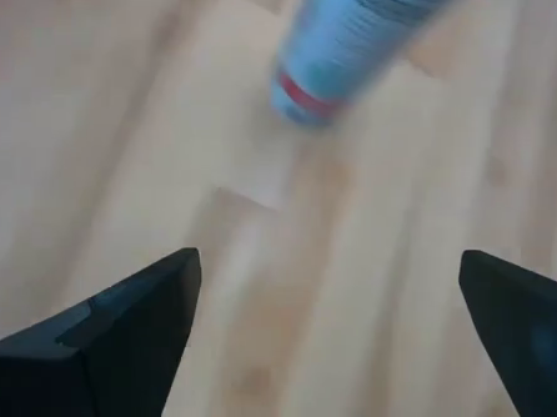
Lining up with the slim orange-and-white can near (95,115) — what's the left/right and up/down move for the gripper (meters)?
not in frame
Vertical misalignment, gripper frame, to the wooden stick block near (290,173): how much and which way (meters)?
no wooden stick block in this image
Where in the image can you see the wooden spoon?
not found
